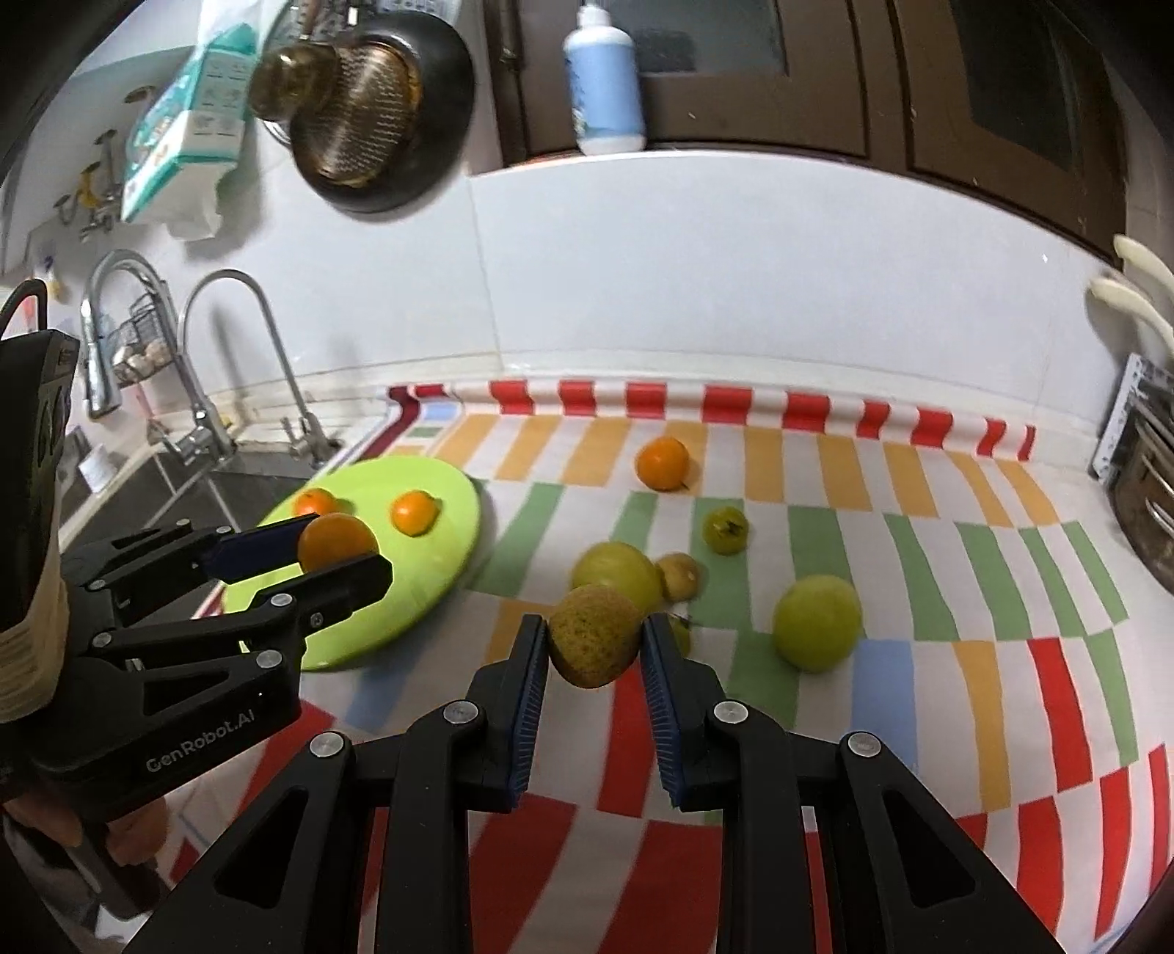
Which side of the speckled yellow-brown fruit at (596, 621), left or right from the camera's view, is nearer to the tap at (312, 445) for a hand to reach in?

Left.

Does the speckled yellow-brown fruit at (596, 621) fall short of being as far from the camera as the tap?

Yes.

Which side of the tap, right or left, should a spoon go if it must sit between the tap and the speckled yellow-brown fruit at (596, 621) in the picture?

Right.

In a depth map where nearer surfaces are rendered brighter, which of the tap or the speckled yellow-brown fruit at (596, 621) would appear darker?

The tap.

